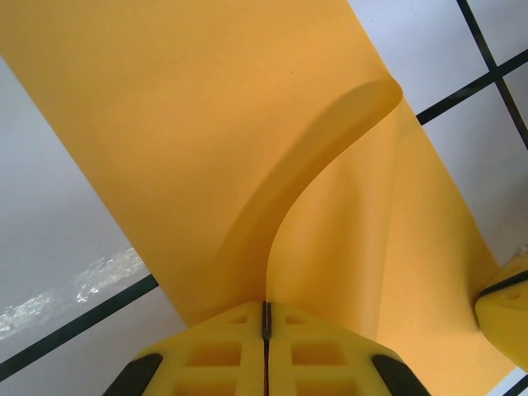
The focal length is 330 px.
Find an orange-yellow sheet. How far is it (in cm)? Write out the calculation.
Location: (246, 136)
Edge pixels: (146, 263), (399, 90)
Apparent size = √((399 - 146)² + (263 - 90)²) = 306 px
True size ≈ 9.5 cm
Depth = focal length × true size / apparent size = 330 × 9.5 / 306 = 10.2 cm
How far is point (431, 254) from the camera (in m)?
0.108
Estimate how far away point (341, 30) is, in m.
0.103
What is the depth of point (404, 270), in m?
0.105
